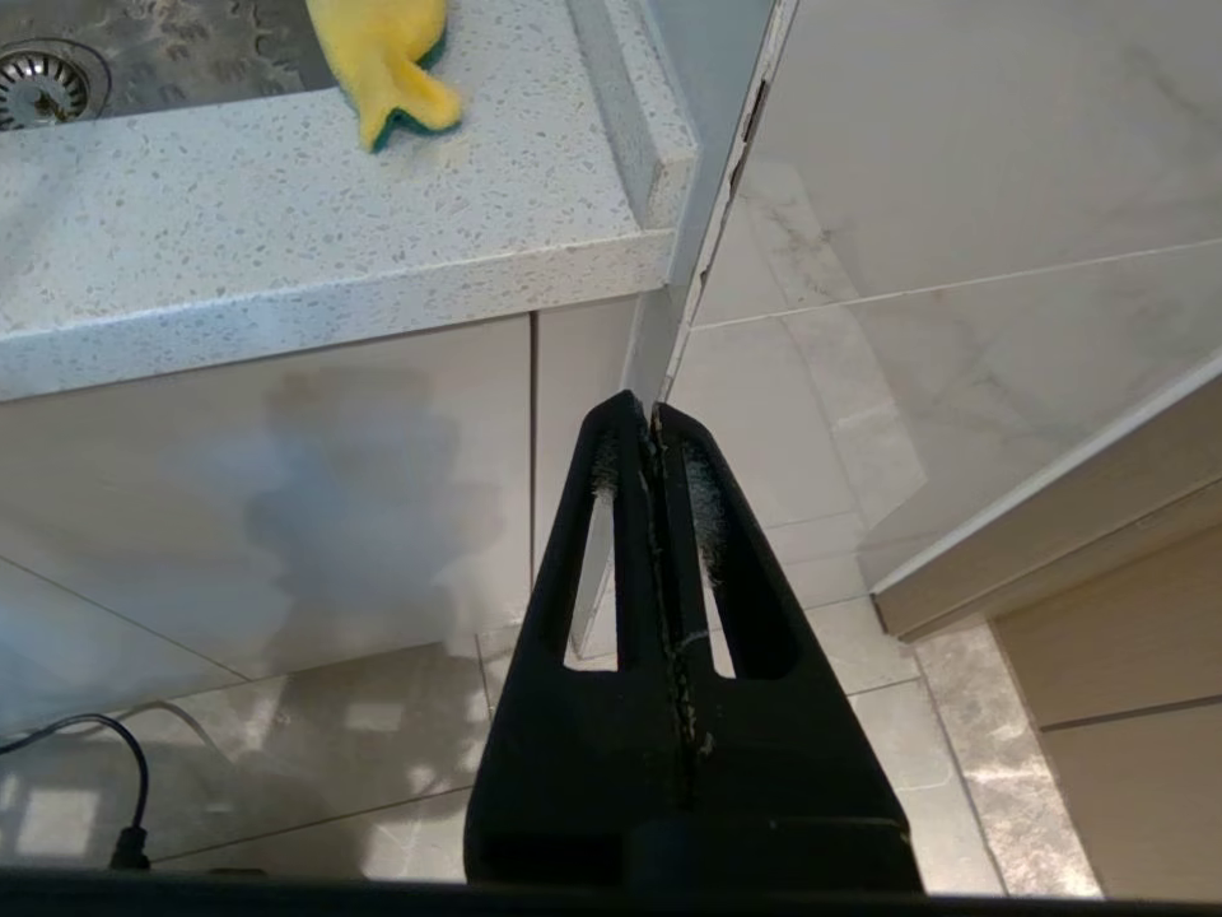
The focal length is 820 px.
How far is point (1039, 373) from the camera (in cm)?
53.5
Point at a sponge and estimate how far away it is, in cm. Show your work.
Position in the image: (385, 56)
Edge pixels: (333, 77), (438, 47)
Apparent span = sqrt((438 - 333)^2 + (77 - 47)^2) = 109 px
Real span ≈ 4.8 cm
Depth = focal length * real span / apparent span = 820 * 4.8 / 109 = 36.1 cm
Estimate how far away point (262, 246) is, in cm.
30.5
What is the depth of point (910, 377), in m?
0.492
